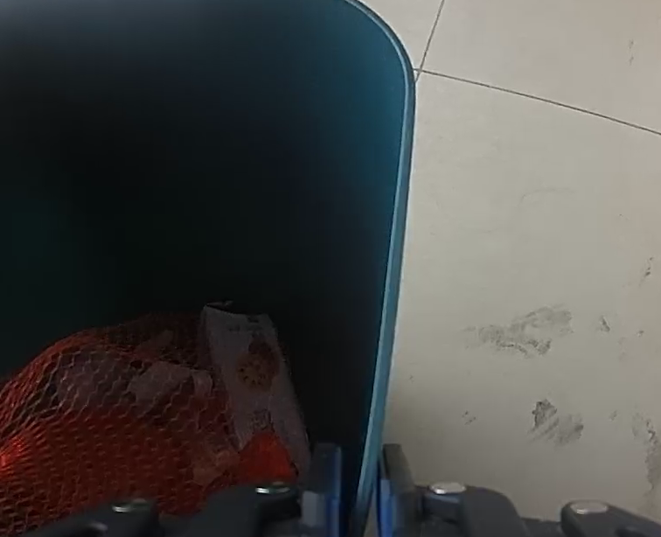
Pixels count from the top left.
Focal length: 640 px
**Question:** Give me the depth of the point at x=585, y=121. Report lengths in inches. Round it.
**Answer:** 22 inches

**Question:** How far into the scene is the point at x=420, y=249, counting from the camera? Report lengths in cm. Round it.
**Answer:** 49 centimetres

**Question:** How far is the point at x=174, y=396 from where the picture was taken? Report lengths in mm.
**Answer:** 358 millimetres

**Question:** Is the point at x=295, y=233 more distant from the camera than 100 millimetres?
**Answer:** Yep

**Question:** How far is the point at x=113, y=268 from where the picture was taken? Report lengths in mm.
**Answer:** 364 millimetres

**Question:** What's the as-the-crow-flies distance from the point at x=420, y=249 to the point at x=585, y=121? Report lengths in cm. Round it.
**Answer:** 21 centimetres

